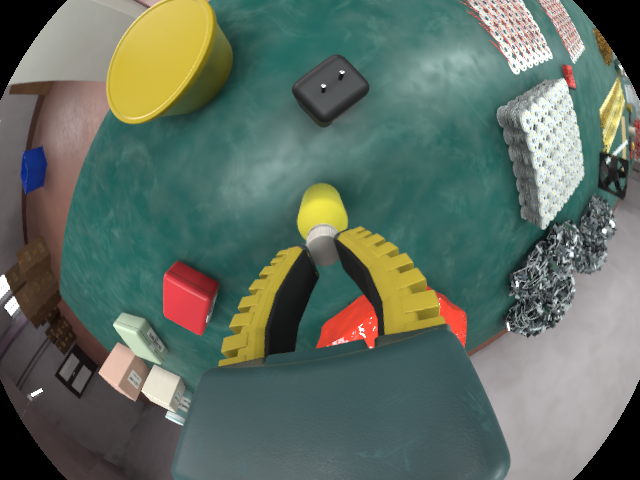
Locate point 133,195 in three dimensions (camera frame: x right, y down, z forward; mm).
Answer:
(-315, -75, 251)

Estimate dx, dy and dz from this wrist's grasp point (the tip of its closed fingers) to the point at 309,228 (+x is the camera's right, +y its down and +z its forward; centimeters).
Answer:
(-1.3, -2.2, 3.1)

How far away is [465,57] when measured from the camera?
164mm

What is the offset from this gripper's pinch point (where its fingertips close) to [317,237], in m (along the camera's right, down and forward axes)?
(-0.006, -0.014, 0.003)

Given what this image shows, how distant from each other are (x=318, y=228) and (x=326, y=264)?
27 millimetres

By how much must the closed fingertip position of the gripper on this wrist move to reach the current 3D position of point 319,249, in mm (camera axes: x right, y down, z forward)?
(-4, -6, 7)

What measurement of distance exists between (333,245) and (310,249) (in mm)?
16

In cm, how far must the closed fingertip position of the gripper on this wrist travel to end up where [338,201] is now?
7.6

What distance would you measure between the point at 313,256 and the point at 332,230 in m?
0.02

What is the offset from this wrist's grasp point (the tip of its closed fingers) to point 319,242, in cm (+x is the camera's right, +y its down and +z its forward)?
(-0.4, -1.1, 0.5)

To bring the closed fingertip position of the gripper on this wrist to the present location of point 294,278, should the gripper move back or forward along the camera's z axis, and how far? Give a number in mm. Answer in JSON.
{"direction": "back", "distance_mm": 24}

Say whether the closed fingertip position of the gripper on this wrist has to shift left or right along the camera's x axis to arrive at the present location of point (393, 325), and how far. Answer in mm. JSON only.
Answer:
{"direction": "right", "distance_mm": 19}

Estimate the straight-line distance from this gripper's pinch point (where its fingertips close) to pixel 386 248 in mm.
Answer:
51

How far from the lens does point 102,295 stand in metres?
0.37

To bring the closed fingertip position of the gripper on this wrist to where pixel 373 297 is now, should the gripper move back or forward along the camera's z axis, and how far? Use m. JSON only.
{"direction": "back", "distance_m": 0.059}

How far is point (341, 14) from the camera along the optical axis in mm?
152

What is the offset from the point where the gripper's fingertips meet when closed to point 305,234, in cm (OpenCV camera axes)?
(-1.7, -1.7, 4.0)

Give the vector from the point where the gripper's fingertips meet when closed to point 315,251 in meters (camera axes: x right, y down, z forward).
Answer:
(-0.007, -0.004, 0.008)

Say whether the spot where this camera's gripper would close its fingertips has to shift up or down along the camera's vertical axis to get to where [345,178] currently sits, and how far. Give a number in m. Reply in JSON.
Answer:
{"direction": "up", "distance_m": 0.089}

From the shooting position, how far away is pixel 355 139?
231mm
